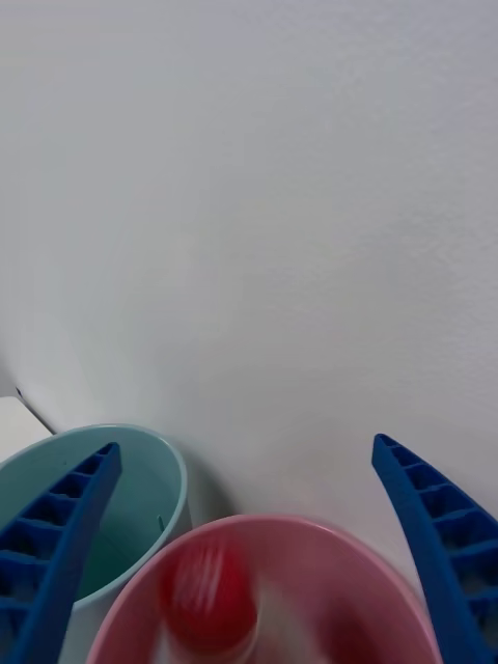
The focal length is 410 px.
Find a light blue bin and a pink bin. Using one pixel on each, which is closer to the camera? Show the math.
Light blue bin: pixel (135, 509), depth ≈ 37.3 cm
Pink bin: pixel (310, 554), depth ≈ 25.0 cm
Compare the depths: 25.0 < 37.3
Closer: pink bin
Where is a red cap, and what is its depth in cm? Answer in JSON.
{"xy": [209, 602], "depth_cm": 26.2}
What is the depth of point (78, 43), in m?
0.252
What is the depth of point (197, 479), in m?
0.364
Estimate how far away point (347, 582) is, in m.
0.239
